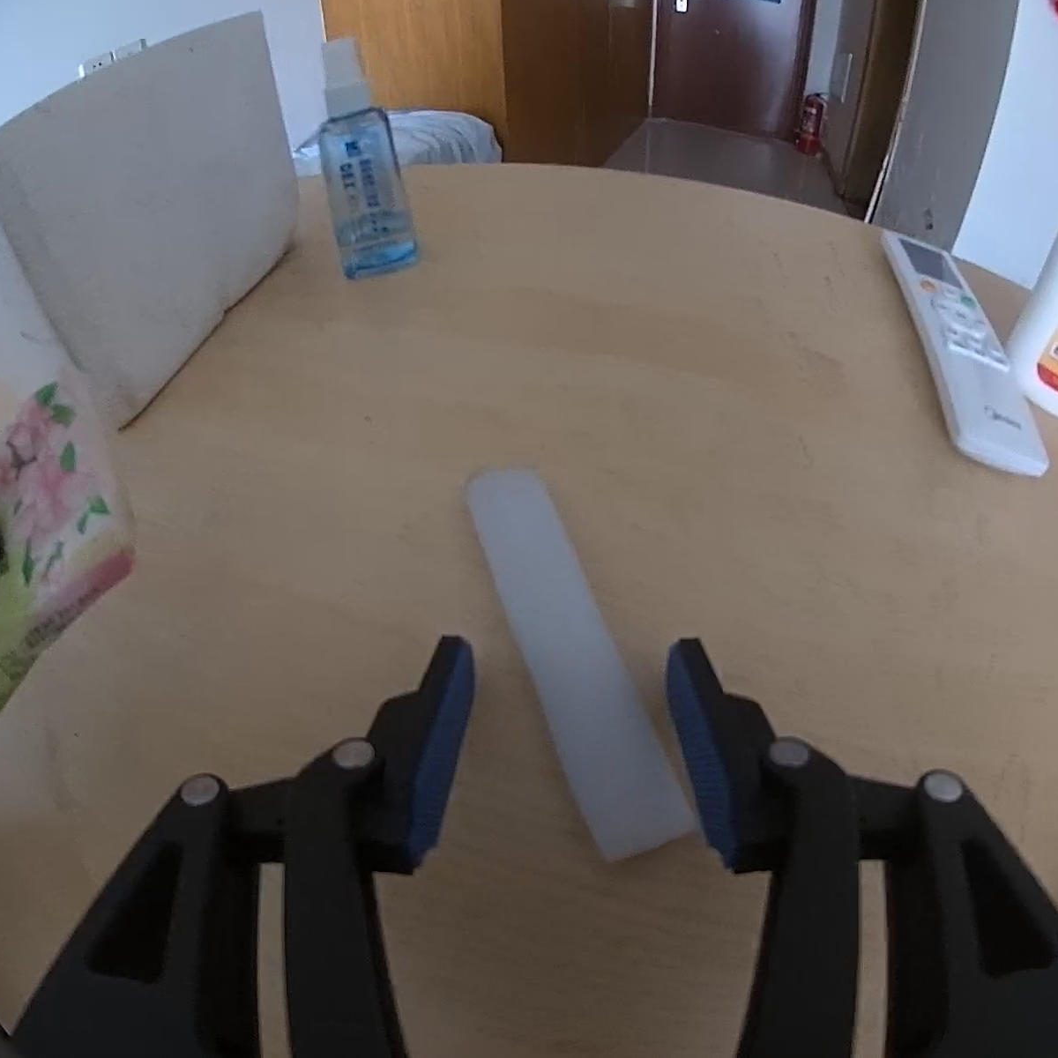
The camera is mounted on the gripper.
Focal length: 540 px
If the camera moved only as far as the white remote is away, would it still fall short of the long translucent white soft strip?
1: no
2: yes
1
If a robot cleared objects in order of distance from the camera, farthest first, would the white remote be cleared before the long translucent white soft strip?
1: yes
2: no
1
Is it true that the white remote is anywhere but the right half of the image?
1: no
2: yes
1
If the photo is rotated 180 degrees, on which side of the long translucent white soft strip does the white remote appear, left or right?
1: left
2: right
1
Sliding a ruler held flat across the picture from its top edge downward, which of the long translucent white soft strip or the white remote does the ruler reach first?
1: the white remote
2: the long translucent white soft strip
1
